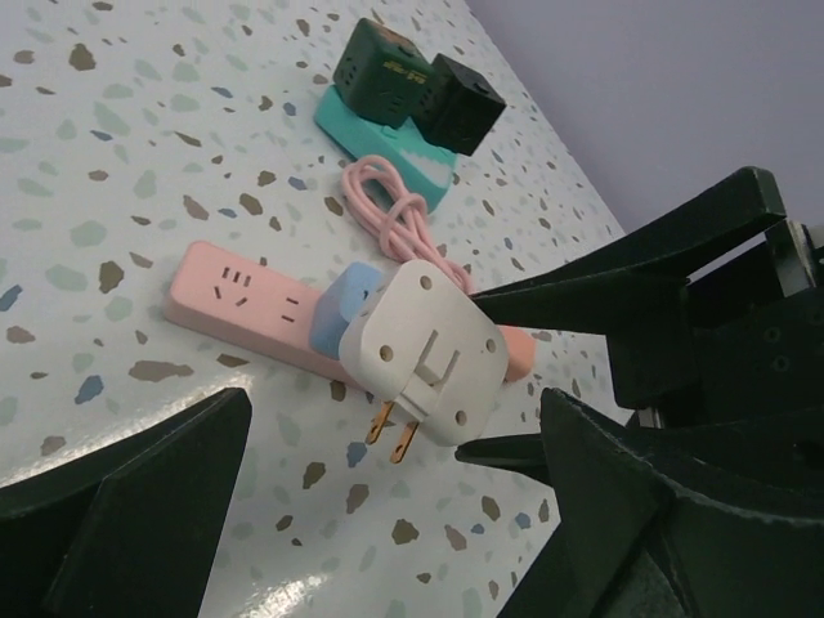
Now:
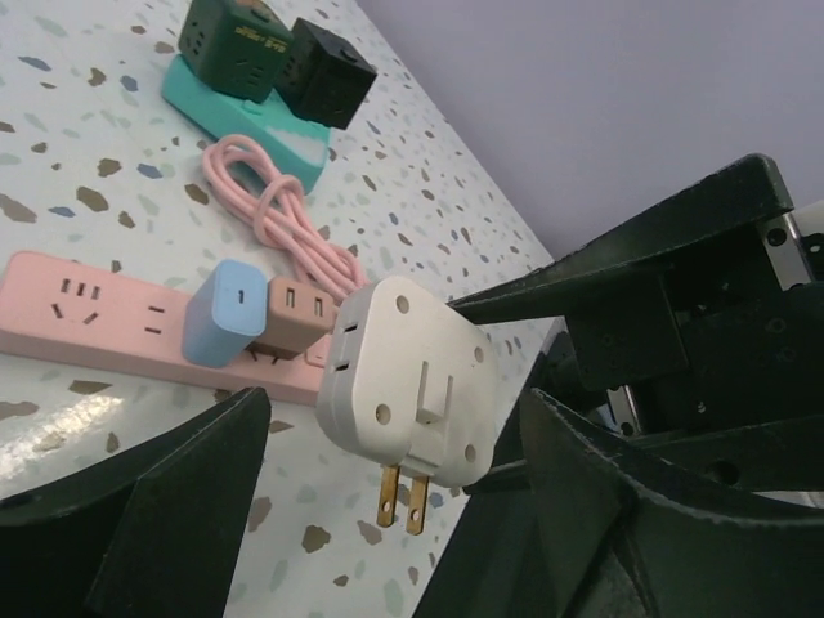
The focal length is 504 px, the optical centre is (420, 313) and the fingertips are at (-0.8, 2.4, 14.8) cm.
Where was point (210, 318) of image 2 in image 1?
[336, 312]
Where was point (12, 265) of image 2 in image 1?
[189, 252]
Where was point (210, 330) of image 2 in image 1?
[334, 323]
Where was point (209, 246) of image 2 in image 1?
[339, 252]
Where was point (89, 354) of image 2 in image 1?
[236, 332]
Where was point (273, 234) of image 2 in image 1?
[395, 246]
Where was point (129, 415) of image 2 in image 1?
[260, 389]
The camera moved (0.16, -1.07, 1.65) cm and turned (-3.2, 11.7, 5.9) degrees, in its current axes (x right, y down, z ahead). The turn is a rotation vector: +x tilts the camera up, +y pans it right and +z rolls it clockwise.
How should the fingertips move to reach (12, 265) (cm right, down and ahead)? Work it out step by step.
Same point in image 1: (189, 252)
Lens distortion: small, but the parallax is too slight for a reliable depth
Estimated depth ≈ 22.6 cm
Right of the camera ≈ -18.6 cm
Down from the camera ≈ -2.2 cm
From the fingertips = (right, down, depth) - fingertips = (-18.6, -2.2, 22.6) - (-0.8, 2.4, 14.8) = (-17.8, -4.6, 7.8) cm
Would closing now pinch that exact spot? no
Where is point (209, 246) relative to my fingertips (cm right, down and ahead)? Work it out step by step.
Same point in image 1: (339, 252)
Lens distortion: small
Corrected for the turn = (339, 252) rotated by (3.2, -11.7, -5.9) degrees = (219, 234)
Shift in y = 234 - 246 = -12 px
Pixels from centre = 234 - 313 = -79 px
Depth = (focal length × move down - pixels from centre × move ahead) / shift = (504 × (-1.07) - (-79) × 1.65) / (-12) = (-539.28 - (-130.35)) / (-12) = -408.93 / (-12) = 34.1 cm
Right of the camera = (x - centre x) × depth / focal length = (209 - 420) × 34.1 / 504 = -14.3 cm
Down from the camera = (y - centre y) × depth / focal length = (246 - 313) × 34.1 / 504 = -4.5 cm
From the fingertips = (right, down, depth) - fingertips = (-14.3, -4.5, 34.1) - (-0.8, 2.4, 14.8) = (-13.5, -6.9, 19.3) cm
Would closing now pinch that exact spot? no
